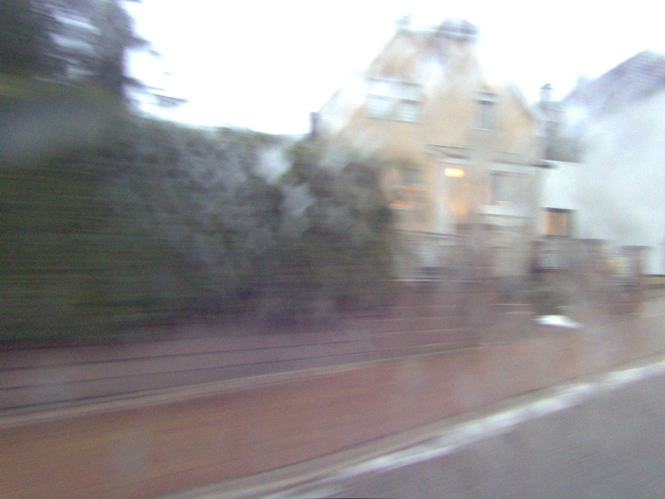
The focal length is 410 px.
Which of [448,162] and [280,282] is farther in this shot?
[448,162]

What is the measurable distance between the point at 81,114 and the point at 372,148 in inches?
110

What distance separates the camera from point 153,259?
3.53 metres

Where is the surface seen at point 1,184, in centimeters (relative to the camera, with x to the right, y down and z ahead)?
(-238, -45, 307)

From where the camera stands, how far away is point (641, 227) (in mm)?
11256

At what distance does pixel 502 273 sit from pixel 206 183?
892 centimetres

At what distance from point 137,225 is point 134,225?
0.03 meters

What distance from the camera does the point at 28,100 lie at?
10.4 feet

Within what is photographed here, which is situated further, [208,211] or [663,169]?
[663,169]

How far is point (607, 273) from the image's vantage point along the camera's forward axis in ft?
27.7

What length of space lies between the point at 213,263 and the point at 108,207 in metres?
0.95

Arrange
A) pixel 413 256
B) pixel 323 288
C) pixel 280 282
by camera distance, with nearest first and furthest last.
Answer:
pixel 280 282 → pixel 323 288 → pixel 413 256

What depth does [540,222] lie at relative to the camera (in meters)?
13.7

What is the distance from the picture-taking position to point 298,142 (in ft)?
15.5

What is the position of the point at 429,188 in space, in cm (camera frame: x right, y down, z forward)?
(308, -185, 1291)

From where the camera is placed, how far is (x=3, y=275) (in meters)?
3.03

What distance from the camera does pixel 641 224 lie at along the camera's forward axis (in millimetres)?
11235

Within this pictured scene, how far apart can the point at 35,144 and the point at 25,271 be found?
2.96 feet

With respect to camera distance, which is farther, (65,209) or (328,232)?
(328,232)

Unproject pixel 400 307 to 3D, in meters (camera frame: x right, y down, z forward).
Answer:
(0.89, 0.73, 5.30)

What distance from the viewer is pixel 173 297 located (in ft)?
11.9

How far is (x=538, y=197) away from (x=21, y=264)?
14.1 meters

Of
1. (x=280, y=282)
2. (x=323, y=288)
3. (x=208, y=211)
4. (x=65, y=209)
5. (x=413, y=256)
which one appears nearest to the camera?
(x=65, y=209)
